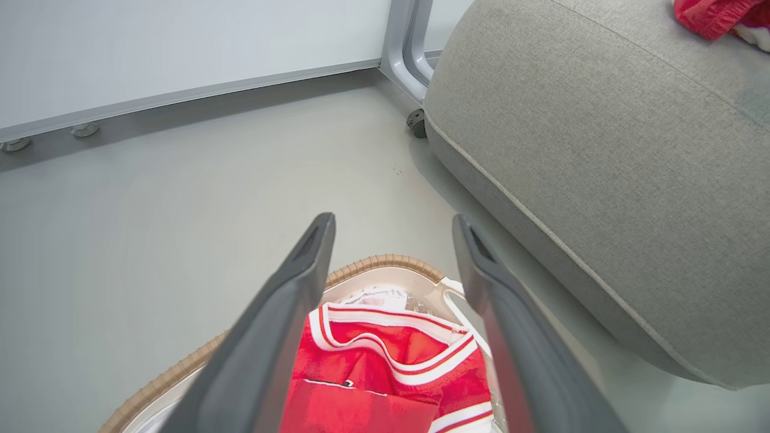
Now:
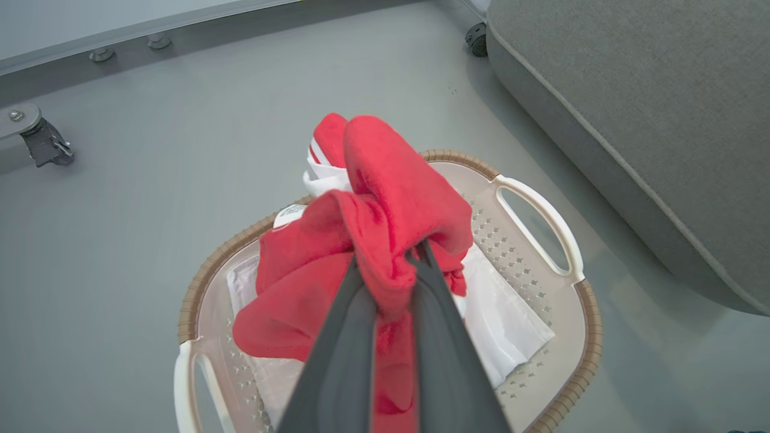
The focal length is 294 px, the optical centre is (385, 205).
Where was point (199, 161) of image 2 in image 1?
[118, 264]
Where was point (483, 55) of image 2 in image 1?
[424, 137]
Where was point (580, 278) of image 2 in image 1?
hidden
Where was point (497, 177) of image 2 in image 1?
[442, 280]
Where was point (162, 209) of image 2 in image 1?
[68, 326]
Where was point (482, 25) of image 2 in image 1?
[421, 111]
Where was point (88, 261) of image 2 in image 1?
out of view
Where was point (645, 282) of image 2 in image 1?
[600, 355]
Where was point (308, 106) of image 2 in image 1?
[249, 194]
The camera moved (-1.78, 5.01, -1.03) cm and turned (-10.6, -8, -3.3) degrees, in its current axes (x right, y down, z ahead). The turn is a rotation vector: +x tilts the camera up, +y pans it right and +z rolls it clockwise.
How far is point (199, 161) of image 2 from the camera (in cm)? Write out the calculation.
Match in image 1: (118, 264)
Lens distortion: too large to triangulate
Depth ≈ 42.0 cm
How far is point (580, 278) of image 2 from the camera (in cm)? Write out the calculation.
Match in image 1: hidden, so can't triangulate
Depth ≈ 24.2 cm
